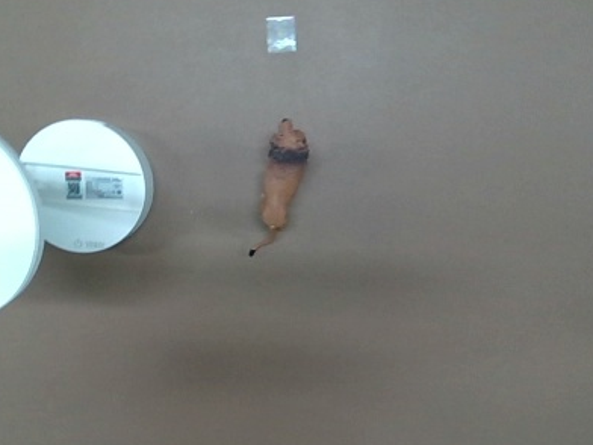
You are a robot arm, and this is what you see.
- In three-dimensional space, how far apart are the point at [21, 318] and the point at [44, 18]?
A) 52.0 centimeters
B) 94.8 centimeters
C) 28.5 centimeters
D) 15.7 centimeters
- C) 28.5 centimeters
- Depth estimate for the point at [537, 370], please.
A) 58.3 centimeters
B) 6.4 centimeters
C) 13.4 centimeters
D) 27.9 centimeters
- A) 58.3 centimeters
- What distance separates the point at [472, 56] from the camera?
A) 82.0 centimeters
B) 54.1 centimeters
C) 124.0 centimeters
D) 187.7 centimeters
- B) 54.1 centimeters
